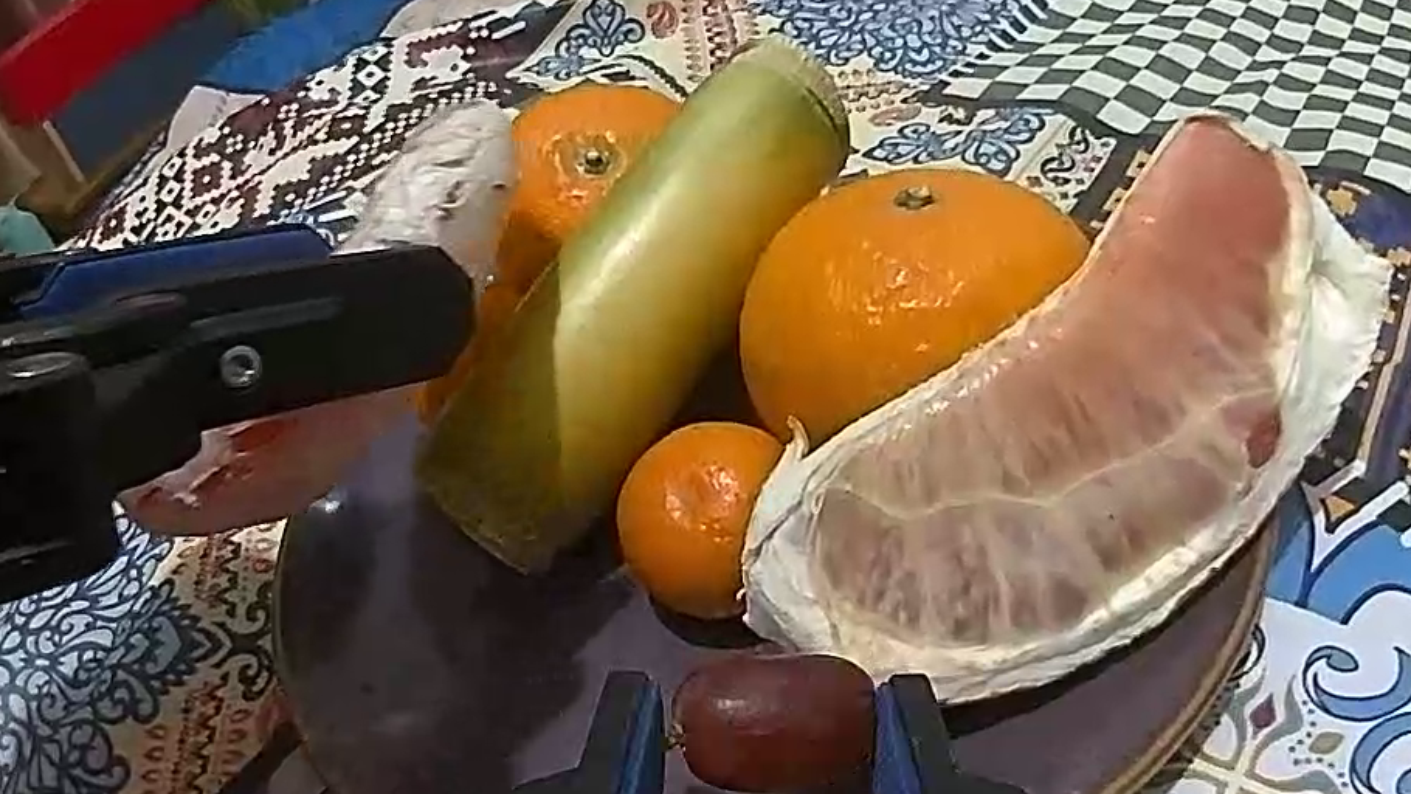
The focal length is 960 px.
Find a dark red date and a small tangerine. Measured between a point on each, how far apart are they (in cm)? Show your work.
Dark red date: pixel (779, 723), depth ≈ 11.3 cm
Small tangerine: pixel (701, 510), depth ≈ 15.7 cm
Gap across the image ≈ 2.7 cm
Depth gap = 15.7 - 11.3 = 4.4 cm
Distance = sqrt(gap across the image^2 + depth gap^2) = sqrt(2.7^2 + 4.4^2) = 5.2 cm
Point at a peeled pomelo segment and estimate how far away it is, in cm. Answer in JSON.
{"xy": [1066, 441], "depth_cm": 13.3}
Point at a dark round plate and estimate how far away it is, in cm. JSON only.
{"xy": [414, 689], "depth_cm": 16.5}
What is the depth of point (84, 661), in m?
0.190
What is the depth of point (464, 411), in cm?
16.6
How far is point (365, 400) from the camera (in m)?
0.124
